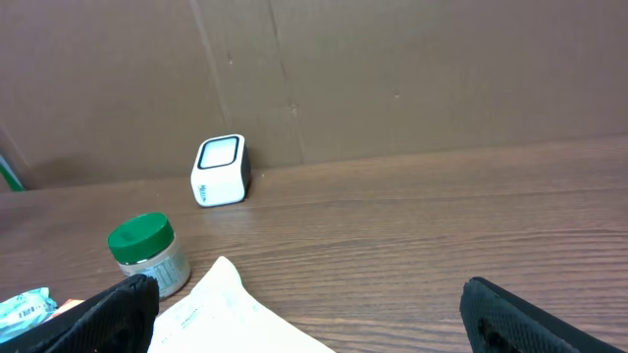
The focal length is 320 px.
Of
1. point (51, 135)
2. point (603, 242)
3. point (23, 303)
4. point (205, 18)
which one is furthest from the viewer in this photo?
point (51, 135)

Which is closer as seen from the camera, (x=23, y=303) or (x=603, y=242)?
(x=603, y=242)

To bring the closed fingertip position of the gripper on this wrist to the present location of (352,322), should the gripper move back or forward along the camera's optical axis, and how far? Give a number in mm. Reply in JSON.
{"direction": "forward", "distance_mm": 203}

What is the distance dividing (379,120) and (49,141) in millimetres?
794

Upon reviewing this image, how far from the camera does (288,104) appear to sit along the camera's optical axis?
0.616m

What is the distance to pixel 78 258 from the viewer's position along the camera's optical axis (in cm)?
48.9

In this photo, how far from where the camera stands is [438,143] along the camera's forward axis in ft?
1.949

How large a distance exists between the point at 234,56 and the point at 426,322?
53.3 centimetres

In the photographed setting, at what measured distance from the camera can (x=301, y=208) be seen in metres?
0.501

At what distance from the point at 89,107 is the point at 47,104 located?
4.48 inches

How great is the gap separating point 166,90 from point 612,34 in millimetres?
771

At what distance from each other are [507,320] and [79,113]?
885 millimetres

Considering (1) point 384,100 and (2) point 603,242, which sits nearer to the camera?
(2) point 603,242

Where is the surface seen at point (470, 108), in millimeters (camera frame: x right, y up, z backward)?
(279, 117, -555)

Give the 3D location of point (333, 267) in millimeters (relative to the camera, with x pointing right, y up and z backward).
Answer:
(25, -107, -370)

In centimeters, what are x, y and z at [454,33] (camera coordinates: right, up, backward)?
(23.1, 22.8, -50.9)

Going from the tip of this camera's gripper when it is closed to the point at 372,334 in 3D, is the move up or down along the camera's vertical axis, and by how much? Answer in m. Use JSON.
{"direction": "down", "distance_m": 0.107}

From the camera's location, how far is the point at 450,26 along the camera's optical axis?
506 mm

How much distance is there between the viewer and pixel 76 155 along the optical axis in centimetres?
78.0

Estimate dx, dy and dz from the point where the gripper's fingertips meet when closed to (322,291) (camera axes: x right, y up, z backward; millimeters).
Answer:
(12, -90, -244)

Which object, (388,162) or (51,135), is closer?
(388,162)

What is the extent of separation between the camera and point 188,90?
64.4cm

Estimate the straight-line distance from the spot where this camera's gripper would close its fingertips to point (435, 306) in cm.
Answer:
24.8

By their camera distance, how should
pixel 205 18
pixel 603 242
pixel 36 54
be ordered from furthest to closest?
pixel 36 54, pixel 205 18, pixel 603 242

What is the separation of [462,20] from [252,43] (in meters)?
0.355

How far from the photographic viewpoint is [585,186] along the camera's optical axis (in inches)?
16.40

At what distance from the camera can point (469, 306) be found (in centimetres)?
9.0
